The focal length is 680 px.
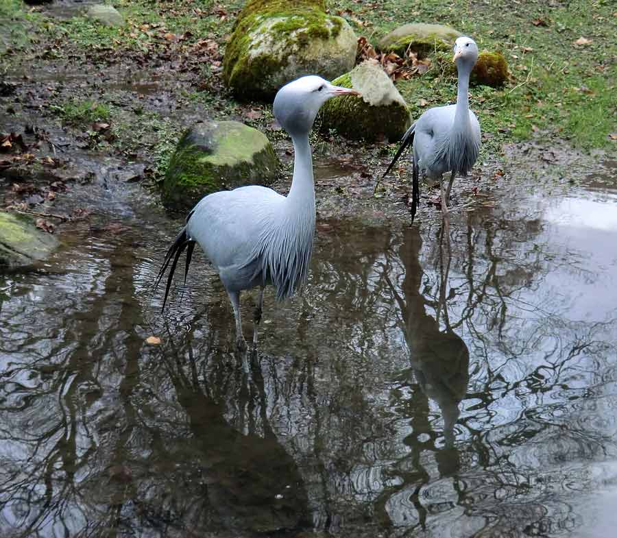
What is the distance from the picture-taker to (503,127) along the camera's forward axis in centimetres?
863

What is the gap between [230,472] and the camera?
3.60m

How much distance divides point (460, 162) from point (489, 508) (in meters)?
3.74

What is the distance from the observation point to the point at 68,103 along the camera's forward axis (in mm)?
8492

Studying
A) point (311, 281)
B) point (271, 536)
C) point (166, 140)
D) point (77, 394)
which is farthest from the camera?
point (166, 140)

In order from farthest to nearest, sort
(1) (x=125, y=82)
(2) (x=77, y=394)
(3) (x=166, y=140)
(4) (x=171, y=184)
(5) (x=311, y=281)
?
(1) (x=125, y=82) → (3) (x=166, y=140) → (4) (x=171, y=184) → (5) (x=311, y=281) → (2) (x=77, y=394)

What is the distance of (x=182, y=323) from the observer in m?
4.93

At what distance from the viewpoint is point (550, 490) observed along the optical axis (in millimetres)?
3371

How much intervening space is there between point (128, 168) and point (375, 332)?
12.0 feet

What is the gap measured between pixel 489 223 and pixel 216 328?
10.1ft

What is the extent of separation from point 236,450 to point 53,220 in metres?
3.35

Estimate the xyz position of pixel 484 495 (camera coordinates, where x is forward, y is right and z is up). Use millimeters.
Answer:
(3395, 881, -1134)

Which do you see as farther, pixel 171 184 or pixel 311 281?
pixel 171 184

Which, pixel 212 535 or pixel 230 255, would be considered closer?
pixel 212 535

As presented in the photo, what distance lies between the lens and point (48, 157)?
7.03m

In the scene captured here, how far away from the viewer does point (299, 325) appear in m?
4.93

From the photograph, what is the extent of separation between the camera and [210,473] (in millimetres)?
3586

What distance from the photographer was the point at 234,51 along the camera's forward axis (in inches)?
373

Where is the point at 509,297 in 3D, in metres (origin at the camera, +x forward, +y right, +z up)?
(5.36, 1.59, -0.22)

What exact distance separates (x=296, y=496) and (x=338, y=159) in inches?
203

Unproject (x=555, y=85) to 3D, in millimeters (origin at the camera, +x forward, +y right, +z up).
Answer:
(9898, 3612, 2685)

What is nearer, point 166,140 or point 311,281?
point 311,281

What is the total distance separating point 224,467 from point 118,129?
17.8 ft
